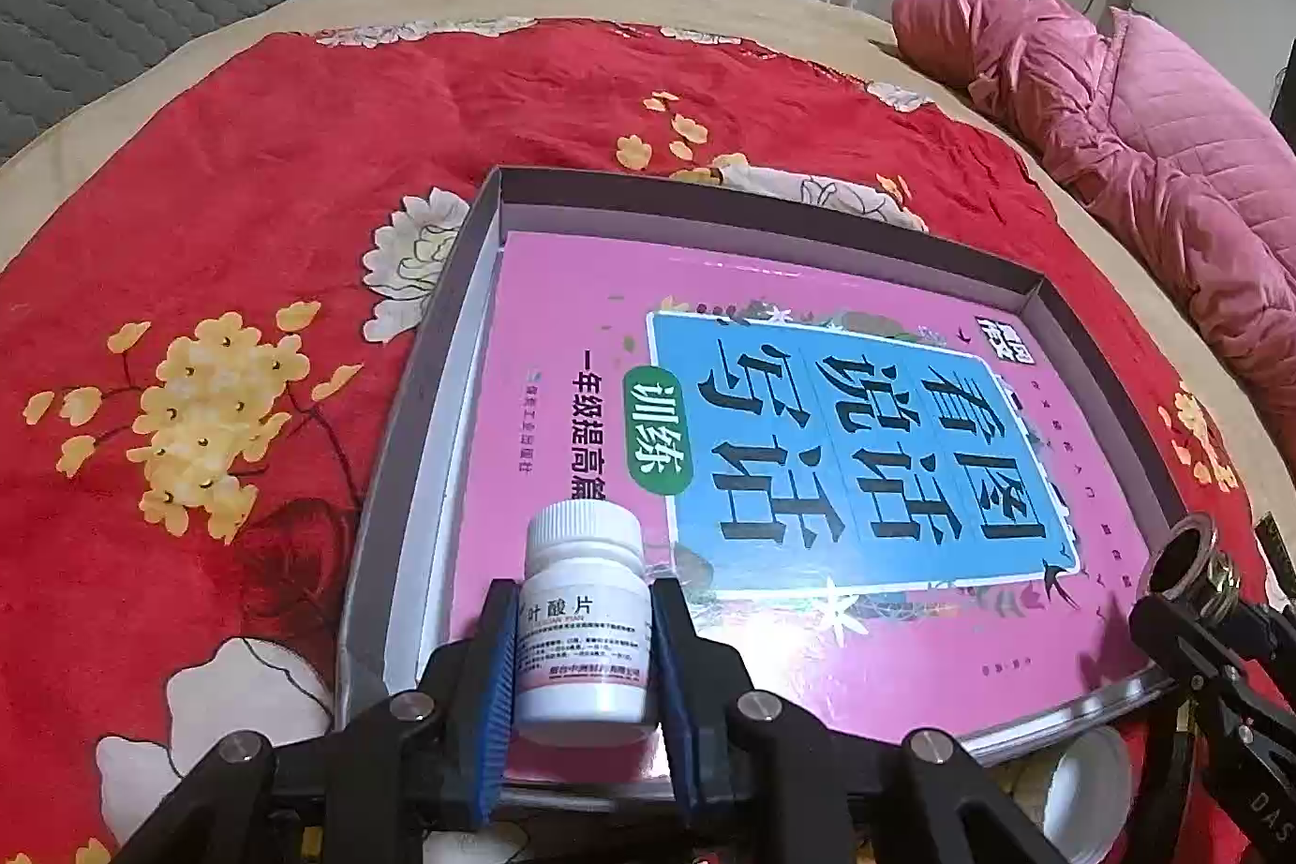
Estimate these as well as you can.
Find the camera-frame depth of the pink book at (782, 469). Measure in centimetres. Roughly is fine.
Roughly 17 cm.
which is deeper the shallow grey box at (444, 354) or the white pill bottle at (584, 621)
I'd go with the shallow grey box.
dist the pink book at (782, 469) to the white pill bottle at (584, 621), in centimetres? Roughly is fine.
It comes to 10 cm.
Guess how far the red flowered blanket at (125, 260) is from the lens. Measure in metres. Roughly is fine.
Roughly 0.19 m from the viewpoint.
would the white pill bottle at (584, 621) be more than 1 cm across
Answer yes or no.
Yes.
